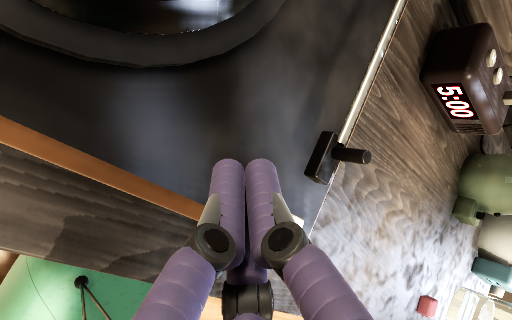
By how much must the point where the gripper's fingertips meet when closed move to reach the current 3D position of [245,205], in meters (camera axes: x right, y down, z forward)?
(0.000, 0.005, -0.005)

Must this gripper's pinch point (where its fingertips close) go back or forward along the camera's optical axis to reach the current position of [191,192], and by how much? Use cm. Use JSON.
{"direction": "forward", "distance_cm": 2.9}

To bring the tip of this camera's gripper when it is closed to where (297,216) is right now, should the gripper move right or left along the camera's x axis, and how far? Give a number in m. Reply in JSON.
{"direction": "right", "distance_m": 0.032}

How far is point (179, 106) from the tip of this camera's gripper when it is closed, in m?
0.054

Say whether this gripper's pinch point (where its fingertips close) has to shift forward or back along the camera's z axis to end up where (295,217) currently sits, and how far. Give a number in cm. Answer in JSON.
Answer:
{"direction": "forward", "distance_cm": 5.9}

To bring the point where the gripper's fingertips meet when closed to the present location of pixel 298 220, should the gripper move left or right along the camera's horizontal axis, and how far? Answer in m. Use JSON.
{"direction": "right", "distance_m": 0.031}

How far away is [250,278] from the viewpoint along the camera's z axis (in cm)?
10.1

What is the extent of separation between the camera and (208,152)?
0.527 ft

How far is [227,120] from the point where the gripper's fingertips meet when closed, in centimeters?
5.1

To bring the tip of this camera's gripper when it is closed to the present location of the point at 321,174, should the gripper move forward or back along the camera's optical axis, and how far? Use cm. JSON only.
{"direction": "forward", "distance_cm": 4.8}

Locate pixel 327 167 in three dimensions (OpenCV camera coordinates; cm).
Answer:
(4.1, 0.4, 17.9)

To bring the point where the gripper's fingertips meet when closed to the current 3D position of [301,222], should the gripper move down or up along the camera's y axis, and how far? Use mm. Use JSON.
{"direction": "down", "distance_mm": 25}

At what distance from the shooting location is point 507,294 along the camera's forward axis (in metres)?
1.942

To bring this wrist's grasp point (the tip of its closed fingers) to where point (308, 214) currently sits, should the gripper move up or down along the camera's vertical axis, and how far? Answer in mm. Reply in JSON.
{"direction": "down", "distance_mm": 24}

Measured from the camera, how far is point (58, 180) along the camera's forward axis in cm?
17.5

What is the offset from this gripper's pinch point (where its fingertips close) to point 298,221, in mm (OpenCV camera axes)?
(31, 24, 61)

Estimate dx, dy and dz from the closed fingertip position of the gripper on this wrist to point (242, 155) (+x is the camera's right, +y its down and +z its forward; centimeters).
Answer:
(-0.3, -1.6, 4.5)
